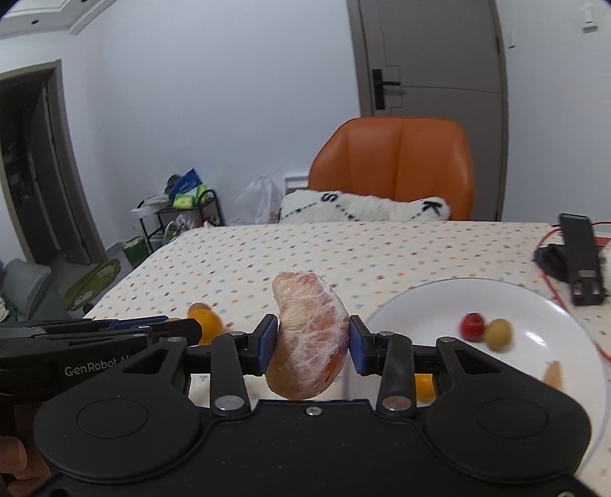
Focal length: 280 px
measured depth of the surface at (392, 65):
1.27 m
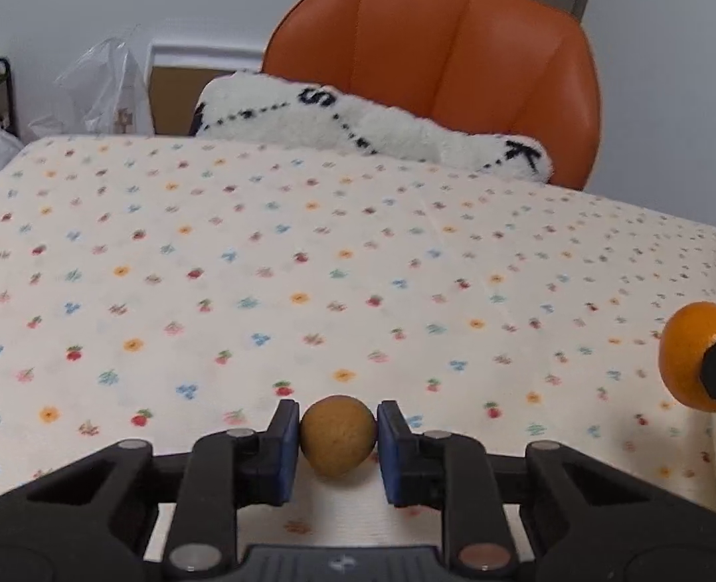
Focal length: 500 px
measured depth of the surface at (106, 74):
1.14 m
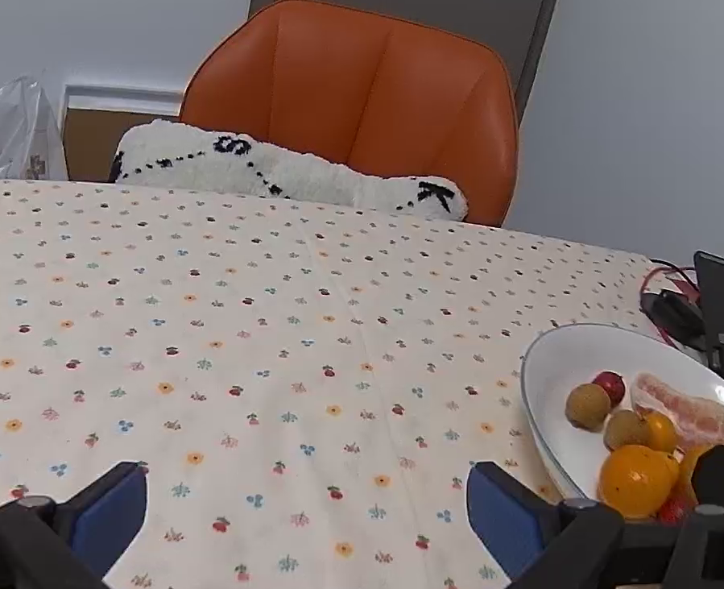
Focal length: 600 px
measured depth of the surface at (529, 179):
1.78 m
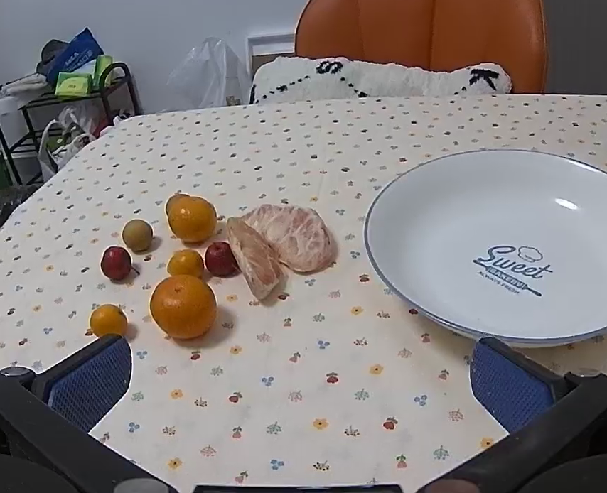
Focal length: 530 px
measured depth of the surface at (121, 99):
1.94 m
